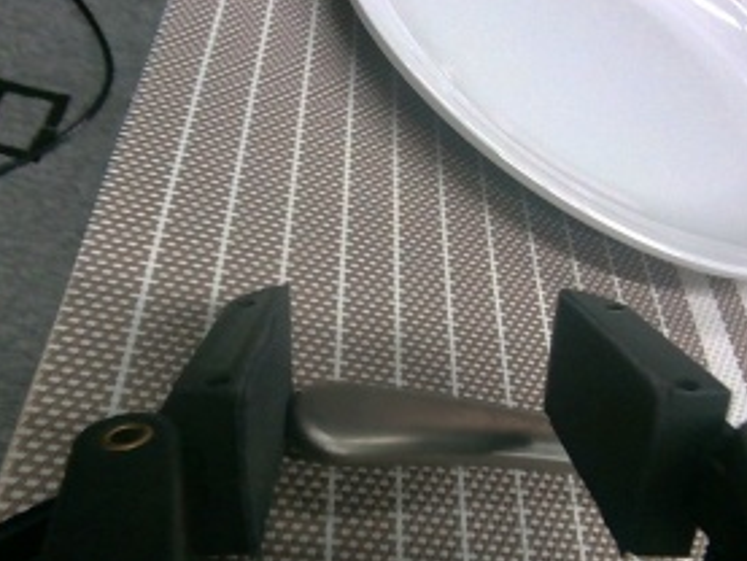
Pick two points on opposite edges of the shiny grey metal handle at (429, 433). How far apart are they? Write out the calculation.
Actual span: about 1.1 cm
Opposite edges: (429, 463), (430, 396)
Span in pixels = sqrt((430 - 429)^2 + (463 - 396)^2) = 67 px
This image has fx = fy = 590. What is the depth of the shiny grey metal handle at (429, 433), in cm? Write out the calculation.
Depth = focal length * actual span / span in pixels = 590 * 1.1 / 67 = 9.7 cm
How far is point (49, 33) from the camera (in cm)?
94.3
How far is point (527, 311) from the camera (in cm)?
14.1
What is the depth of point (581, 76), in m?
0.20
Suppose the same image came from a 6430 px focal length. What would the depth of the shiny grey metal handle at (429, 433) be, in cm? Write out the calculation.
Depth = focal length * actual span / span in pixels = 6430 * 1.1 / 67 = 105.6 cm
